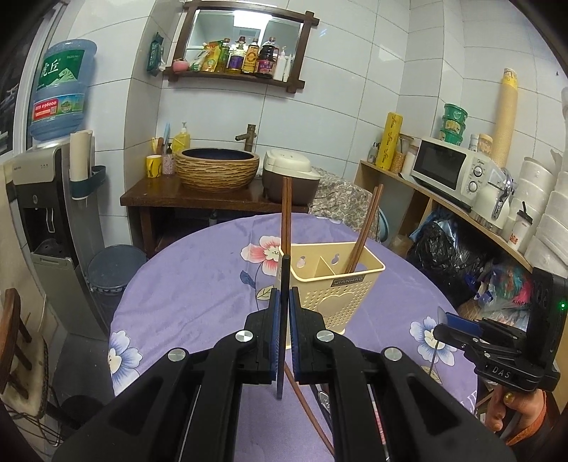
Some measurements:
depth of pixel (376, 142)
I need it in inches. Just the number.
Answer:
50.7
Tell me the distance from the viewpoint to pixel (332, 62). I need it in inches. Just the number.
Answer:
37.7
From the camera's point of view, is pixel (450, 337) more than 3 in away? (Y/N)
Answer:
Y
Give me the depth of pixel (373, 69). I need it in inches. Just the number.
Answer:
39.7
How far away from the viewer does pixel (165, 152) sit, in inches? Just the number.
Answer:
37.6
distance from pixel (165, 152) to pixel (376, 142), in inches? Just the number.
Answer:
51.5
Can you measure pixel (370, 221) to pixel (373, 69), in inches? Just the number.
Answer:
52.8
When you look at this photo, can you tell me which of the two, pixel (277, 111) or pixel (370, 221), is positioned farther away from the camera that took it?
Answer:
pixel (277, 111)
